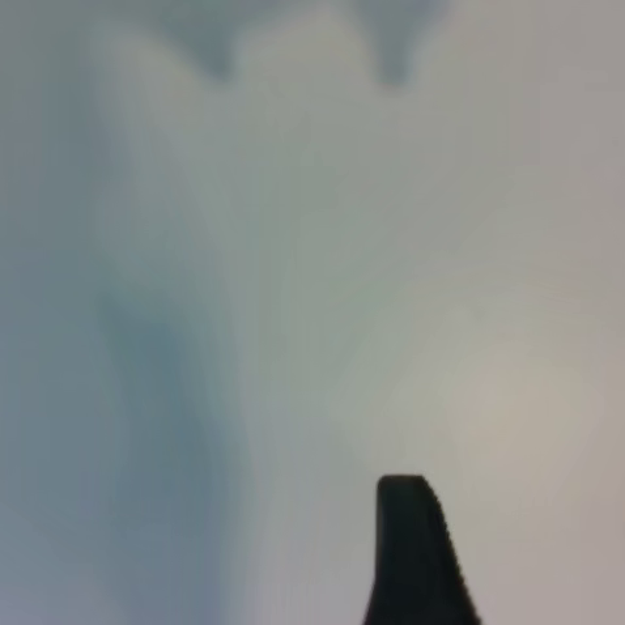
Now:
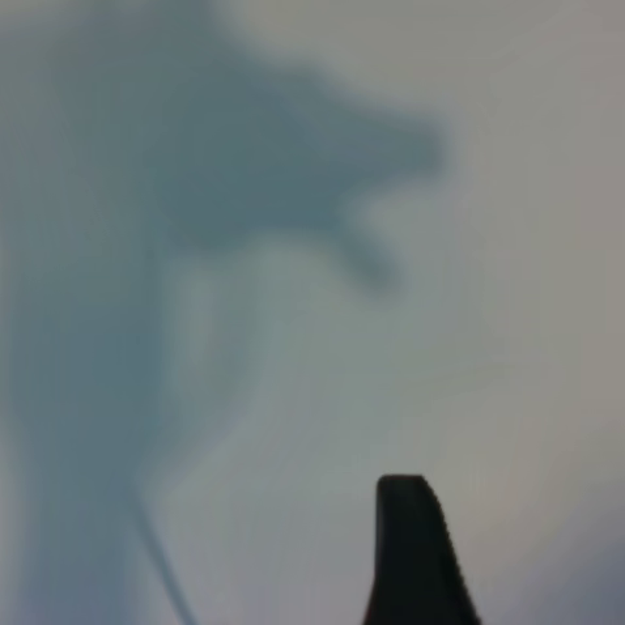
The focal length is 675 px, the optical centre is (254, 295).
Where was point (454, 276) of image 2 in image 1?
out of view
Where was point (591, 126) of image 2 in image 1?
out of view
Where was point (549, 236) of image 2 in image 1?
out of view
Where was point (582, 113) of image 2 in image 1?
out of view
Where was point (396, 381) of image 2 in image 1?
out of view
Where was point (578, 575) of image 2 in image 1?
out of view
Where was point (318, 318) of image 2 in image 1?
out of view
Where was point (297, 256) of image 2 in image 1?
out of view
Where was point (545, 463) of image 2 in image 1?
out of view
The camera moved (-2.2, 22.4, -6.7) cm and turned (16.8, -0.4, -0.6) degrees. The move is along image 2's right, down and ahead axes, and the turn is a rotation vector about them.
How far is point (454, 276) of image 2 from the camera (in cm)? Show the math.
Match in image 1: out of view, so can't triangulate
Depth by eye: about 23.9 cm
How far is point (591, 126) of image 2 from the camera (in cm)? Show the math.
Match in image 1: out of view, so can't triangulate
Depth by eye: about 23.2 cm
